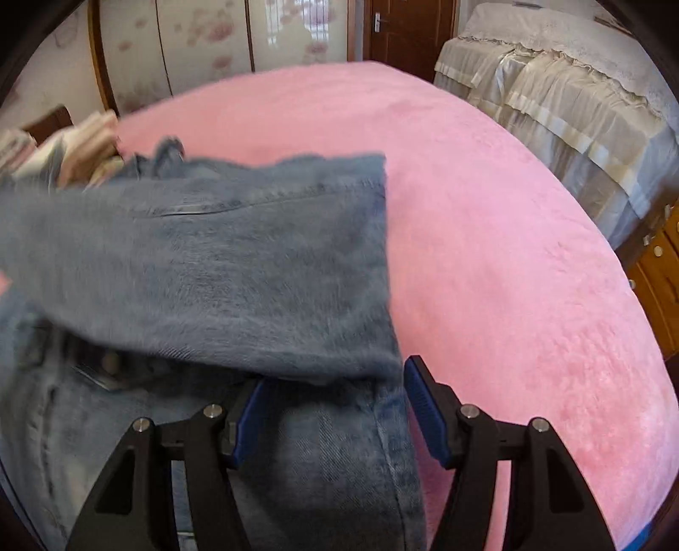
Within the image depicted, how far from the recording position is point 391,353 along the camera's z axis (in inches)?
4.54

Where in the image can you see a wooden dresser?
(662, 263)

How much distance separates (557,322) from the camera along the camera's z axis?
0.13 meters

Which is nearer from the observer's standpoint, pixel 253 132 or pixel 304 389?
pixel 304 389

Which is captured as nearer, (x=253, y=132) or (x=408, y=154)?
(x=408, y=154)

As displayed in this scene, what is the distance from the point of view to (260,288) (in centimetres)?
12.7

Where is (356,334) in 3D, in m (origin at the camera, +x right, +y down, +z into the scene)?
(0.007, 0.019, 0.117)

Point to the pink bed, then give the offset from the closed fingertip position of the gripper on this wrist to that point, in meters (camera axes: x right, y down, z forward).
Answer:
(487,221), offset (0.119, -0.095, 0.053)

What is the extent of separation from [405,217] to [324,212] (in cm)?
6.2

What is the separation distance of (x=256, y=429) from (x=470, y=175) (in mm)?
276

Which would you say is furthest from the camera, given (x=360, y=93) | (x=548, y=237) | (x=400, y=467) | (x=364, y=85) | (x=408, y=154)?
(x=364, y=85)

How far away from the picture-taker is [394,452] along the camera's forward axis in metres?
0.09

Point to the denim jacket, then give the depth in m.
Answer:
(318, 466), 0.091 m

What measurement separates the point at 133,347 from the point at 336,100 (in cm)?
49.4

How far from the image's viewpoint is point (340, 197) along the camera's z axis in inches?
6.74

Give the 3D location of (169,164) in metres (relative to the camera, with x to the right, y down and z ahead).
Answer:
(-0.209, -0.156, 0.238)

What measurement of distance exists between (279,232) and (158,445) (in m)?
0.13

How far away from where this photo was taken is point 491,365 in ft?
0.39

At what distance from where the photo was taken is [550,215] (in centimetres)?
19.8

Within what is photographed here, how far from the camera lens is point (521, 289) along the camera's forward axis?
0.477ft
